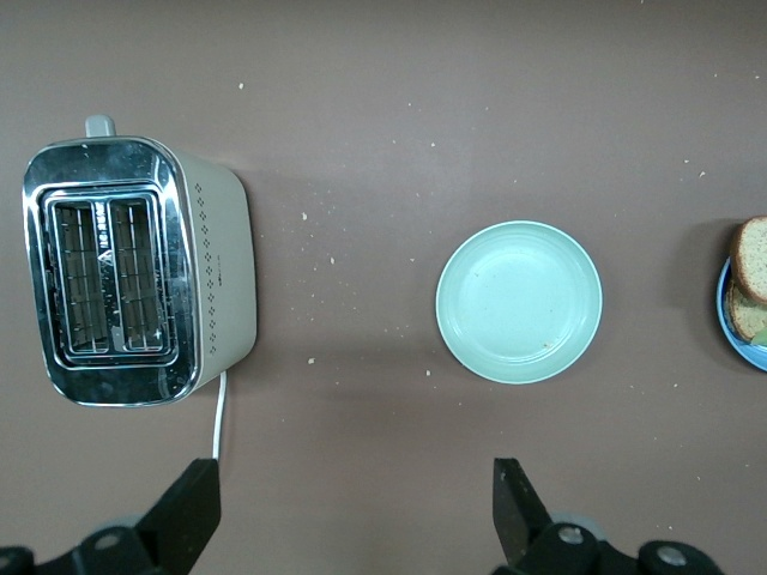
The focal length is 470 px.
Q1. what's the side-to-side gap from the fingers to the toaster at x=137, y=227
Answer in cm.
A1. 23.7 cm left

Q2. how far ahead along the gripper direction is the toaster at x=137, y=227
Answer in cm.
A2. 30.0 cm

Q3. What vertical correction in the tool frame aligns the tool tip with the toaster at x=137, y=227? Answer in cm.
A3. 10.1 cm up

